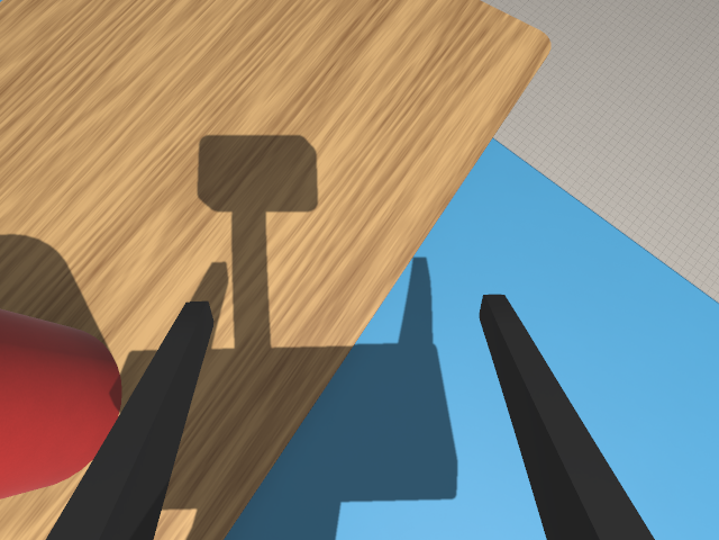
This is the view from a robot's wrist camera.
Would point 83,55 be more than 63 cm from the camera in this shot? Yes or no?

no

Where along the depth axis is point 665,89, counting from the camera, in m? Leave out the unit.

1.144

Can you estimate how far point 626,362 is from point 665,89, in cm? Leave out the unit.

124.4

